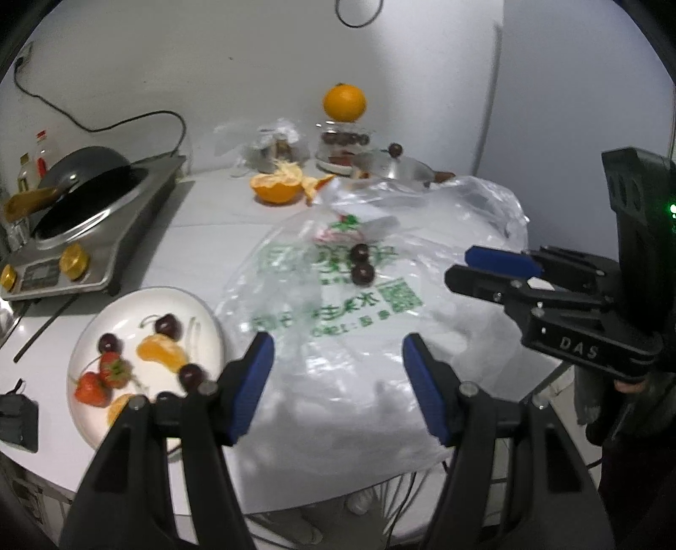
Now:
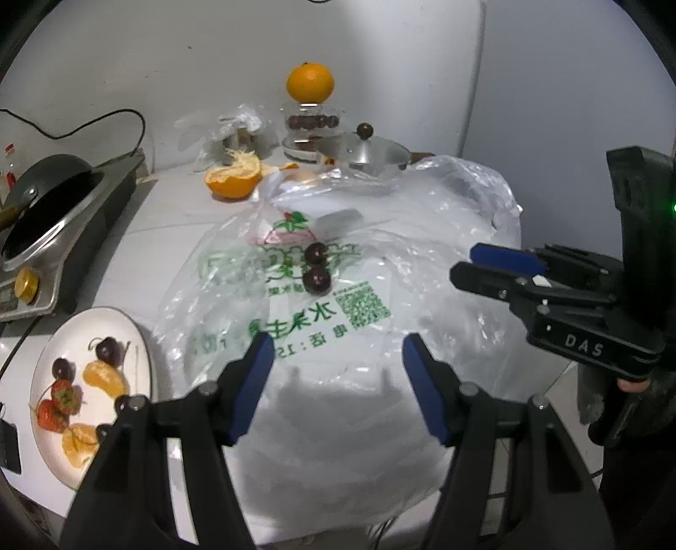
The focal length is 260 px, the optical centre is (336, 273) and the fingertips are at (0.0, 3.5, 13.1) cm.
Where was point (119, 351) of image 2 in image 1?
[181, 327]
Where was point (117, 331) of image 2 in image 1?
[179, 309]
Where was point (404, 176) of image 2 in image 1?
[435, 191]
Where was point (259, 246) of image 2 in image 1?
[314, 242]
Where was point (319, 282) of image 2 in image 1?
[367, 275]
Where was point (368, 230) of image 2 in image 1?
[402, 235]
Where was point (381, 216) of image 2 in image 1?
[414, 224]
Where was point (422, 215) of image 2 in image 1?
[448, 224]
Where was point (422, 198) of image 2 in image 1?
[448, 209]
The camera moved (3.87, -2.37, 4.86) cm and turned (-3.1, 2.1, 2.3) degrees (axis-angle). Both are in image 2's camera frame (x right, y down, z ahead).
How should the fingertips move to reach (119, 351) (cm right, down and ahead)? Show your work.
In image 1: (181, 327)
Lens distortion: too large to triangulate
Depth by eye ≈ 17.1 cm
Right of the camera ≈ -20.3 cm
Down from the camera ≈ 7.4 cm
From the fingertips = (right, down, depth) - fingertips = (-20.3, 7.4, 17.1) - (0.0, 3.5, 13.1) = (-20.3, 3.9, 4.0) cm
Between the fingers? no
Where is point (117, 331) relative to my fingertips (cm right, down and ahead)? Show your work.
In image 1: (179, 309)
Lens distortion: too large to triangulate
Depth by eye ≈ 17.5 cm
Right of the camera ≈ -20.7 cm
Down from the camera ≈ 5.5 cm
From the fingertips = (right, down, depth) - fingertips = (-20.7, 5.5, 17.5) - (0.0, 3.5, 13.1) = (-20.7, 2.0, 4.4) cm
Between the fingers? no
